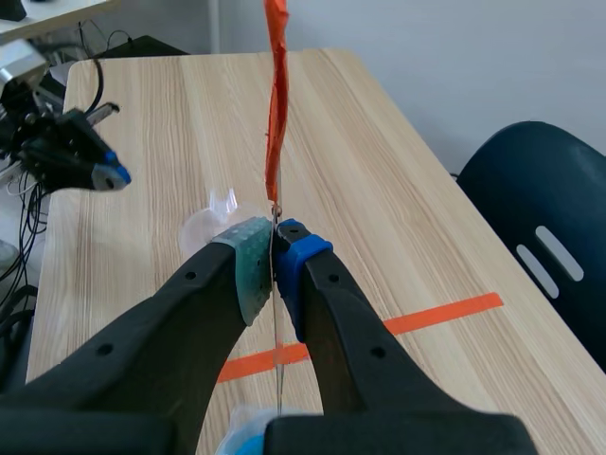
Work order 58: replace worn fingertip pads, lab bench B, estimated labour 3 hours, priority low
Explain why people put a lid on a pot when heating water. A lid traps heat and steam, so the water heats up faster and uses less energy.
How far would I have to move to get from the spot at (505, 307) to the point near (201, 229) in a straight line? 16.2 inches
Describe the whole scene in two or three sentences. A dark gripper with a teal pad and a blue pad on its fingertips holds a thin item with an orange, strip-like upper part above a light wood table. Clear containers and a strip of orange tape are on the table. A dark chair stands to the right, and another robotic device is at the left.
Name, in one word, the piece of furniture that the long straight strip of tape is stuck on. Table
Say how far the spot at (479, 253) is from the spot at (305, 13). 36.3 inches
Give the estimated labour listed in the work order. 3 hours
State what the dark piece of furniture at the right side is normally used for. Sitting on
